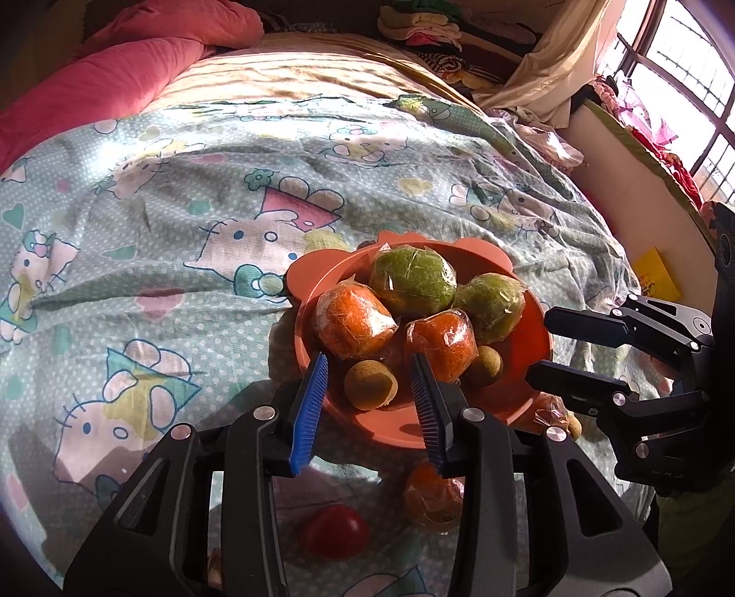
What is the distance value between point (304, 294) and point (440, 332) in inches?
3.06

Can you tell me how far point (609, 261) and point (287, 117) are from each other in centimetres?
42.9

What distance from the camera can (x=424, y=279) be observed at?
158mm

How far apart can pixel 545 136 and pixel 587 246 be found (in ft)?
3.75

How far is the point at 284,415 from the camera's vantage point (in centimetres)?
7.9

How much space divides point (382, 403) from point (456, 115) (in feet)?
1.46

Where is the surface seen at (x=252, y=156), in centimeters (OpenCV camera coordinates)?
(-10.4, -12.5, 22.1)

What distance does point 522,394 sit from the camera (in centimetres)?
13.4

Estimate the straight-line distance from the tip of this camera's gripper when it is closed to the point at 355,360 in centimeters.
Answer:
1.3

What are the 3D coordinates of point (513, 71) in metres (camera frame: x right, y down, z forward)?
(0.829, -1.252, 1.063)

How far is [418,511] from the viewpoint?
96 millimetres

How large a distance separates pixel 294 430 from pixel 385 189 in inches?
8.66

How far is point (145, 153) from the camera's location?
0.668 ft

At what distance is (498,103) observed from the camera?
1088 millimetres

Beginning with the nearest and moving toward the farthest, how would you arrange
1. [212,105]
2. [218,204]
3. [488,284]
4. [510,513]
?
[510,513]
[488,284]
[218,204]
[212,105]

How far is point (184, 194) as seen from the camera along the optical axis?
176 millimetres

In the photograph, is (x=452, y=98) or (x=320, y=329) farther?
(x=452, y=98)

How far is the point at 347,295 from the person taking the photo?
5.52 inches

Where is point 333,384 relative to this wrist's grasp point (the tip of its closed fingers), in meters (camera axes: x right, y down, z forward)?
(-0.016, 0.010, 0.005)

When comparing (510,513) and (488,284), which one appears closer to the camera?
(510,513)

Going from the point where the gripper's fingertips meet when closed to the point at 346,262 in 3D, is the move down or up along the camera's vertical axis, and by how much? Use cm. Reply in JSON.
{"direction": "up", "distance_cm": 5.4}

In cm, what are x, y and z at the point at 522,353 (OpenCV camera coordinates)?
(10.0, 3.9, 16.1)

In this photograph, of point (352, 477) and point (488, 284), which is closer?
point (352, 477)

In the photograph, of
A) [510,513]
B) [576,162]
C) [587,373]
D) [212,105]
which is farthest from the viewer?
[576,162]

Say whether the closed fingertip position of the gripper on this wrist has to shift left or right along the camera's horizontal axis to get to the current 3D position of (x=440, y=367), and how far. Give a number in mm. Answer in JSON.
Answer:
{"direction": "right", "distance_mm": 36}

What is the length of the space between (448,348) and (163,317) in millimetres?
156

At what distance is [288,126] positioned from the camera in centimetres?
28.2
